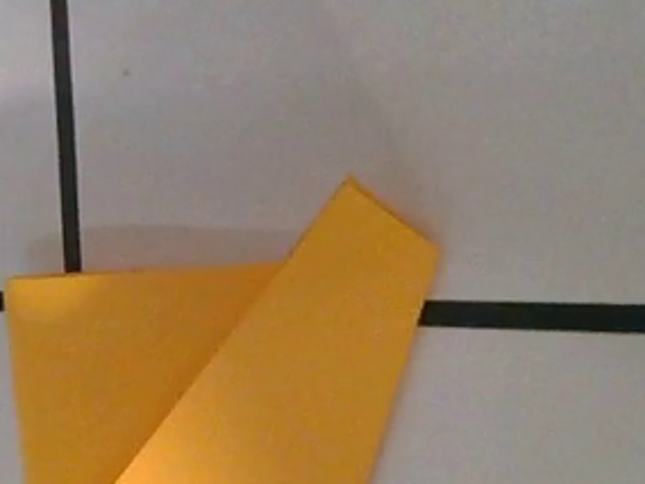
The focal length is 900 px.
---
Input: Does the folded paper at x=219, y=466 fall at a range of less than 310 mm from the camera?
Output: Yes
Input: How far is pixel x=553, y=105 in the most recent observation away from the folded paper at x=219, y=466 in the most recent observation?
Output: Around 75 mm, point to point.
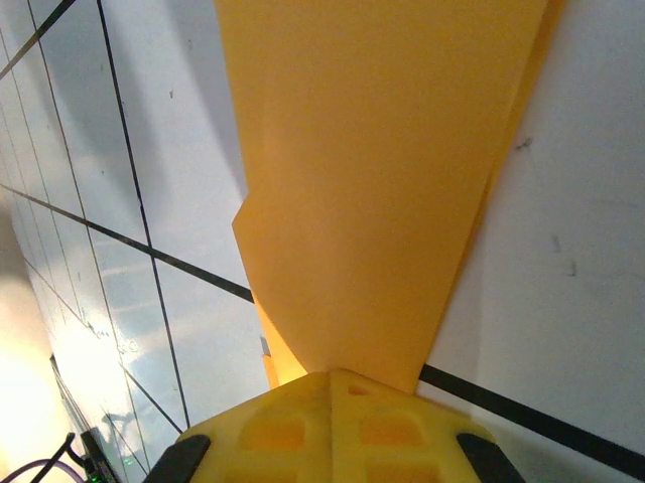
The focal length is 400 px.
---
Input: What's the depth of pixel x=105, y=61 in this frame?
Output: Roughly 147 mm.
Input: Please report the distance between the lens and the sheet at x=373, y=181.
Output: It's roughly 69 mm from the lens.
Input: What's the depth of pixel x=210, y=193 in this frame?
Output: The camera is 114 mm from pixel x=210, y=193.
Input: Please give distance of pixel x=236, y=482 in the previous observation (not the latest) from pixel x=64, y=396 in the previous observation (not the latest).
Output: They're about 38 mm apart.
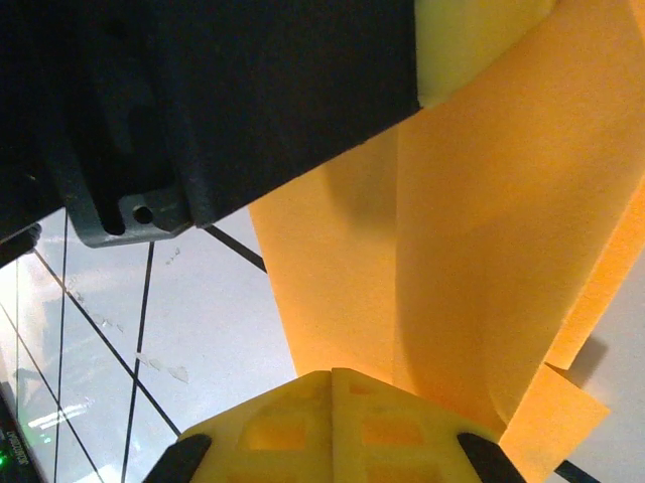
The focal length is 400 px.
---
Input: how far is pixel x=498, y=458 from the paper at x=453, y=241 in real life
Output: Close to 42 mm.
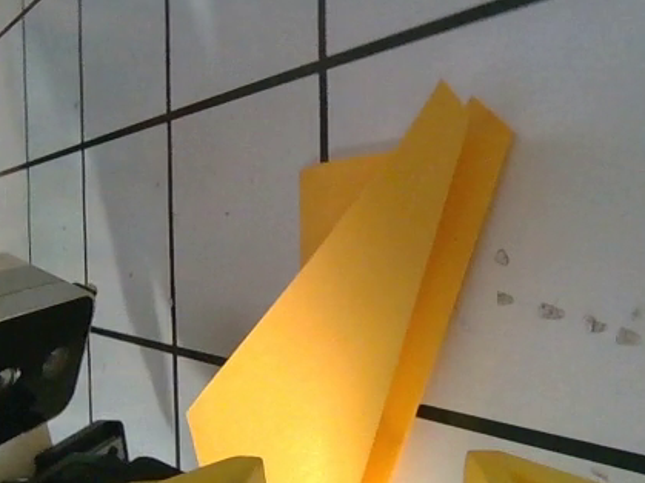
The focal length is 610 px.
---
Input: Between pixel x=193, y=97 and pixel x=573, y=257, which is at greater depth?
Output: Pixel x=193, y=97, I'd say.
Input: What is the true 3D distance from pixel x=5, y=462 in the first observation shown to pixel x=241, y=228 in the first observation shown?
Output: The distance is about 70 mm.
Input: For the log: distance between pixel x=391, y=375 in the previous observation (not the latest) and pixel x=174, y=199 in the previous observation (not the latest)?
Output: Straight line: 72 mm.
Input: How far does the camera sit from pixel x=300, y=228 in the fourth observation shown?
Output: About 197 mm.
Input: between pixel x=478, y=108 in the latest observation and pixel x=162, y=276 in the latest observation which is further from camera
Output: Pixel x=162, y=276 in the latest observation is further.
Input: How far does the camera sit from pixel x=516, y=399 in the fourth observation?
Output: I'd say 139 mm.
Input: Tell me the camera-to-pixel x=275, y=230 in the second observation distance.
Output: 92 mm from the camera.
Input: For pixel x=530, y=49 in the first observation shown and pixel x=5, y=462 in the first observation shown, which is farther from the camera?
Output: The farther one is pixel x=5, y=462 in the first observation shown.
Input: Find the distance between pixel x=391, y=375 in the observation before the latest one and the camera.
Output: 104 mm from the camera.
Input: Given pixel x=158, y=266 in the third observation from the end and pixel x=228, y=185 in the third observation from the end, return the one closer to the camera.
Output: Pixel x=228, y=185 in the third observation from the end is the nearer one.
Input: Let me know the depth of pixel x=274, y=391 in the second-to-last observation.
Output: Estimated at 79 mm.
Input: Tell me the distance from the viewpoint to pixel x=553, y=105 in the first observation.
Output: Looks like 124 mm.
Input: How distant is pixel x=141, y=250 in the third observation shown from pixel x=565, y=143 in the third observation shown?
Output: roughly 171 mm
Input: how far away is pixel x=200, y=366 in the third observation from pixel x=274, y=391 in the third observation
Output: It comes to 95 mm.
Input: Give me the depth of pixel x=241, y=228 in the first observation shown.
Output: Somewhere near 143 mm.
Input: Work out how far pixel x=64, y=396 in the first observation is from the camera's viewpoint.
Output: It's about 159 mm away.
